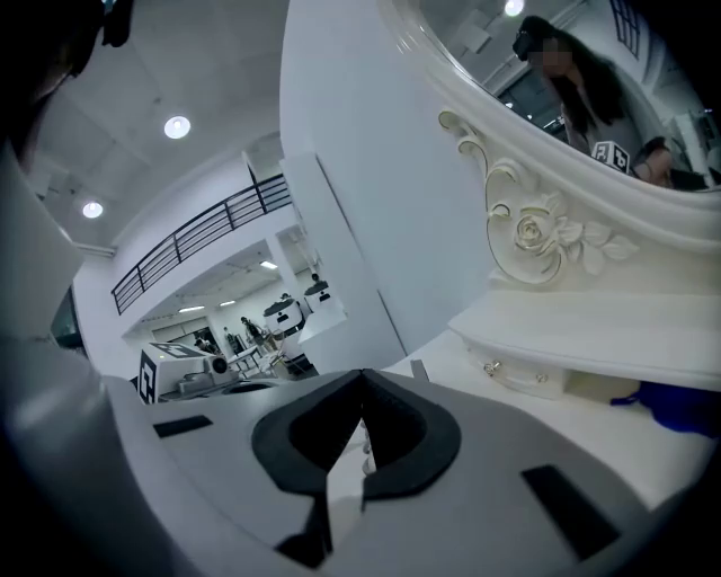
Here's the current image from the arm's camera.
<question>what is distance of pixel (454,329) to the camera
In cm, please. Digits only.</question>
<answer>25.1</answer>
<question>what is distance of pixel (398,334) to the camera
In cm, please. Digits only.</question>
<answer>112.2</answer>
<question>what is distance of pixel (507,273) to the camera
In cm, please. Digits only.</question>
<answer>23.4</answer>
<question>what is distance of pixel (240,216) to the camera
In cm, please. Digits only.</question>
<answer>293.4</answer>
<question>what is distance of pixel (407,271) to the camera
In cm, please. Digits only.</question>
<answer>63.3</answer>
